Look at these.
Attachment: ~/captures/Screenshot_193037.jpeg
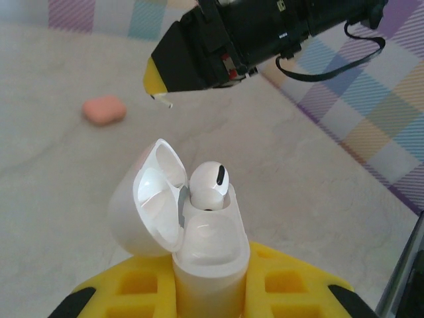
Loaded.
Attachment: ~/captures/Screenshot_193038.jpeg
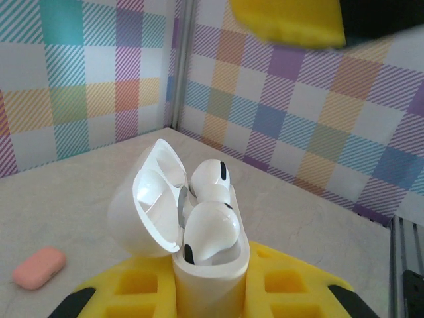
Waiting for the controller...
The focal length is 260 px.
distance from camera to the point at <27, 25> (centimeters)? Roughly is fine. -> 49 cm
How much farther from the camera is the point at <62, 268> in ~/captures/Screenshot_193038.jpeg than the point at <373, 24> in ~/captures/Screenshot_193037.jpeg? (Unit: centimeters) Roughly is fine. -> 17 cm
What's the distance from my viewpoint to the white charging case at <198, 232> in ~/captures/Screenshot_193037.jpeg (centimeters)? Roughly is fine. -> 8 cm
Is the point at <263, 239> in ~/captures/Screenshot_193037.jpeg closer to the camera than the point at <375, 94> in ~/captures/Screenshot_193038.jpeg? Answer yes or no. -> Yes
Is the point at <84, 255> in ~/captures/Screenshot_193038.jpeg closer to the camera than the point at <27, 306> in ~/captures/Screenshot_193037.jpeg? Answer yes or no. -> No
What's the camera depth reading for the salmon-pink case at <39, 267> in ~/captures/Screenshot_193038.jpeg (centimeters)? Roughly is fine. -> 35 cm
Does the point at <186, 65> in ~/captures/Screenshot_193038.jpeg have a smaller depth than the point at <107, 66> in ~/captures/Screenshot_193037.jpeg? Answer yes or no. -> No
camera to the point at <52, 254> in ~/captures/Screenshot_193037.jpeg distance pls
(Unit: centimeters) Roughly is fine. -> 24 cm
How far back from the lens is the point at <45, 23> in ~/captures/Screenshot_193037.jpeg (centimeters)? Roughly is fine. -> 51 cm
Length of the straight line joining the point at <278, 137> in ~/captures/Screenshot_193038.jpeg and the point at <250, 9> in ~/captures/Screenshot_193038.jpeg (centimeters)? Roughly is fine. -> 70 cm
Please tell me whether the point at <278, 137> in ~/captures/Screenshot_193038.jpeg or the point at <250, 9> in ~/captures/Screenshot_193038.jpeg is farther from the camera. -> The point at <278, 137> in ~/captures/Screenshot_193038.jpeg
